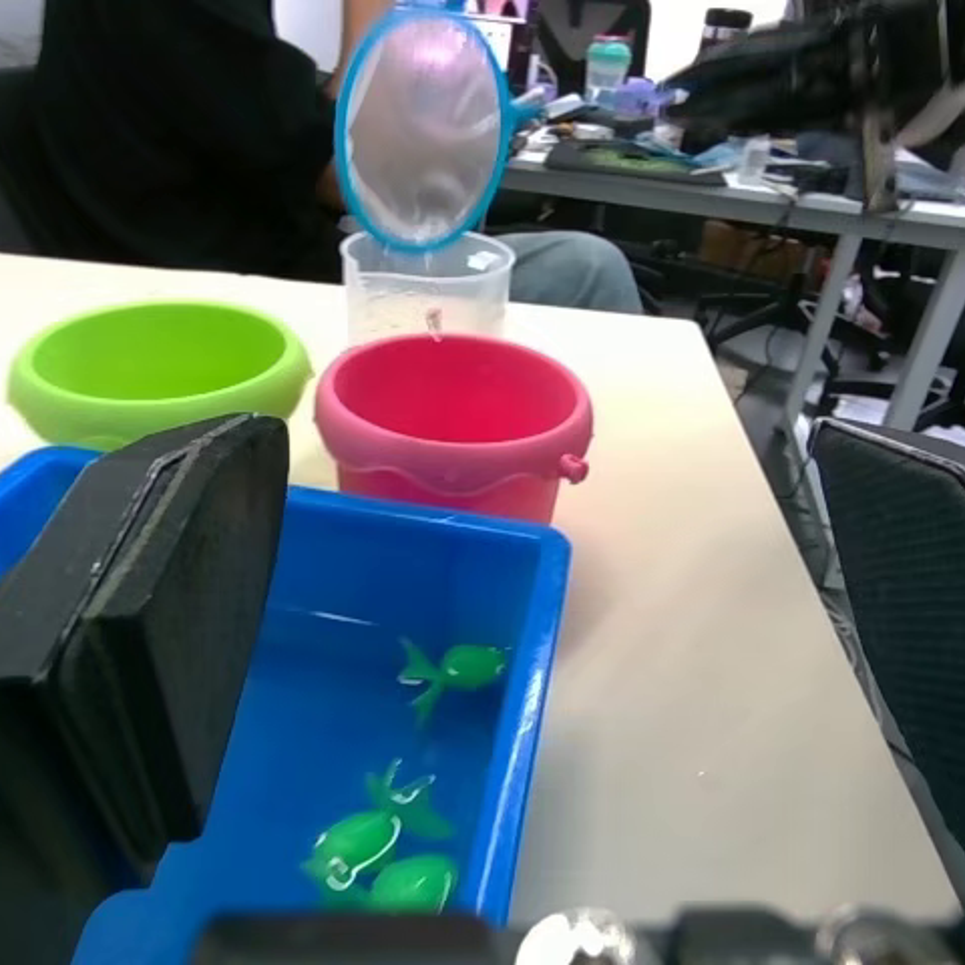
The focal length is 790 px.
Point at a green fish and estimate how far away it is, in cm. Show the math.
Location: (409, 803)
Edges: (399, 817), (431, 776)
Size in the image = √((431 − 399)² + (817 − 776)²) = 52 px
Physical size ≈ 1.6 cm
Depth = focal length × physical size ÷ size in the image = 790 × 1.6 ÷ 52 = 24.3 cm
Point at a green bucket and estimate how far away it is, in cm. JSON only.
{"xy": [113, 376], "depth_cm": 36.9}
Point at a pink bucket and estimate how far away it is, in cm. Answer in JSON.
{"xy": [471, 423], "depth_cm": 37.7}
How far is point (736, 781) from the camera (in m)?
0.280
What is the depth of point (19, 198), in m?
0.870
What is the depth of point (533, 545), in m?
0.263
